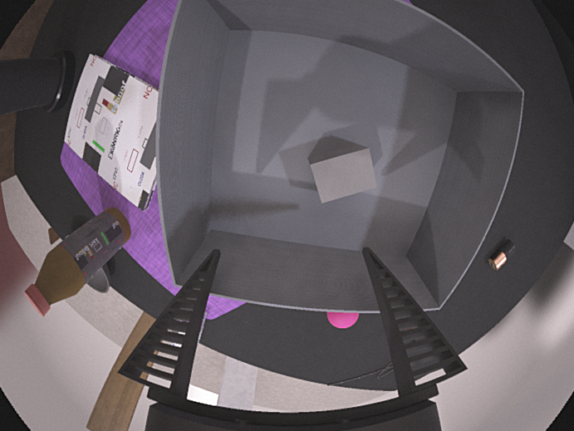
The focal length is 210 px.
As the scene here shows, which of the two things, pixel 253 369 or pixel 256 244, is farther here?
pixel 253 369

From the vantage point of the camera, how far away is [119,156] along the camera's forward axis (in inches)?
6.37

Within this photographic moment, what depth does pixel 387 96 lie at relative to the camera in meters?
0.143

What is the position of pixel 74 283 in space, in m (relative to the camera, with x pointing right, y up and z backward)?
(-0.201, -0.063, -0.114)

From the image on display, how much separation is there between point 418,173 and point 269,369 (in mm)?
435

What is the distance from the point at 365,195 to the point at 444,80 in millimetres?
140

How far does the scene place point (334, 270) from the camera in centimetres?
17.4

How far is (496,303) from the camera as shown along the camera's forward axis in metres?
0.280

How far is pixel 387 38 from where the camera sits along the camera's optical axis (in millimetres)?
95

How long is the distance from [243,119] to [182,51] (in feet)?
0.272

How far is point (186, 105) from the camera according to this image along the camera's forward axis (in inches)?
4.07

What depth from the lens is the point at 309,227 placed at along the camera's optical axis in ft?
0.649

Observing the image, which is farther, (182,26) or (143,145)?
(143,145)

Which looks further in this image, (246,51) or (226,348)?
(226,348)

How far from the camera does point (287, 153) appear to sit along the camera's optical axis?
169mm

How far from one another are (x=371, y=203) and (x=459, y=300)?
29.1 cm

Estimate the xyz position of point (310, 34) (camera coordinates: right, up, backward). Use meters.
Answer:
(0.018, 0.144, -0.120)
